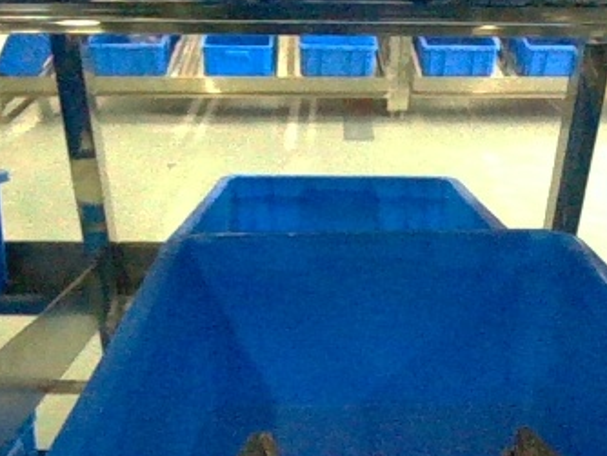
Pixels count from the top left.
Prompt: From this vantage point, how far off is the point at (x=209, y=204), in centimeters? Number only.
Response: 88.8

